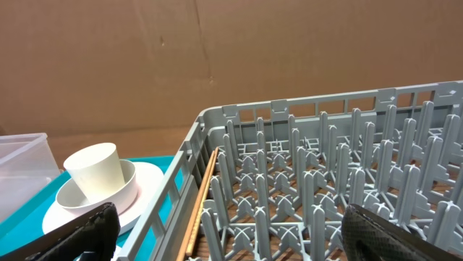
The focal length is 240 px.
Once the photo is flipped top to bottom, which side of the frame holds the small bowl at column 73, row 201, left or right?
left
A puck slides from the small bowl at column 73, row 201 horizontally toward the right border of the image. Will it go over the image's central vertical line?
yes
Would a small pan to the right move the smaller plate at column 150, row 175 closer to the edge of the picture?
yes
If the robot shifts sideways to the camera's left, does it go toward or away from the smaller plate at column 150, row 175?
toward
